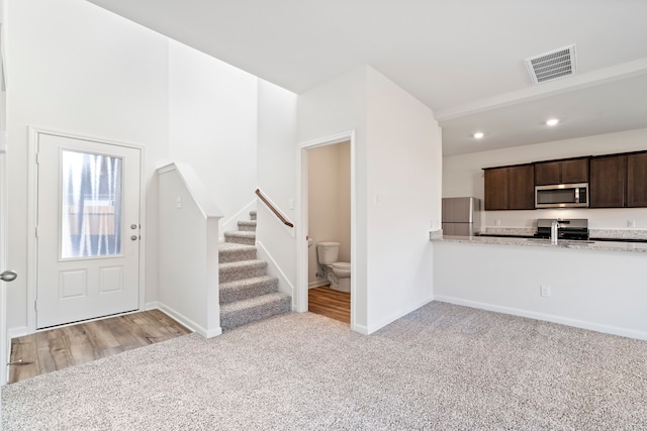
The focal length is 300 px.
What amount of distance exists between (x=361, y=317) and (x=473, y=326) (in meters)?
1.21

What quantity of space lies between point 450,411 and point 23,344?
354cm

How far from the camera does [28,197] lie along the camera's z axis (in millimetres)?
2967

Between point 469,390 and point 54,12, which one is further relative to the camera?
point 54,12

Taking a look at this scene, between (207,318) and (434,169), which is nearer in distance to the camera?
(207,318)

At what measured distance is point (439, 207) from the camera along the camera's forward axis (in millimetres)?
4395

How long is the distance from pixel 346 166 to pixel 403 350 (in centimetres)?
341

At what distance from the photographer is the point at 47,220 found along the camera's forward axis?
121 inches

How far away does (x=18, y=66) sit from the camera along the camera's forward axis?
9.69ft

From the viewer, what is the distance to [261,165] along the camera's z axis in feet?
13.4

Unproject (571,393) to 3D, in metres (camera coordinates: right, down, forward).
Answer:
(1.62, 1.16, 1.99)

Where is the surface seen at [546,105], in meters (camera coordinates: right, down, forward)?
(2.68, -1.33, 3.66)

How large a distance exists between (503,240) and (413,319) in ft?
4.89

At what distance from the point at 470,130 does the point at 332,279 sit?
10.4ft

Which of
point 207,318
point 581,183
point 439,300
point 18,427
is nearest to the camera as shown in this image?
point 18,427

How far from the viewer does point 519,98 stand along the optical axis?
133 inches

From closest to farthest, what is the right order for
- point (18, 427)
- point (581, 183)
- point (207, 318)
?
point (18, 427) → point (207, 318) → point (581, 183)

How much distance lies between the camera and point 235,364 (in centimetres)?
235

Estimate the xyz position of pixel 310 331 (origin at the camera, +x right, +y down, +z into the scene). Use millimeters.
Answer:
(-126, 1157, 3029)

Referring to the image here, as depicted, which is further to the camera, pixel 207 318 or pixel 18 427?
pixel 207 318

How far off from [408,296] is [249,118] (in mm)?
3973

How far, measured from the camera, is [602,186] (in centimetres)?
484

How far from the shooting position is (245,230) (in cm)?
495
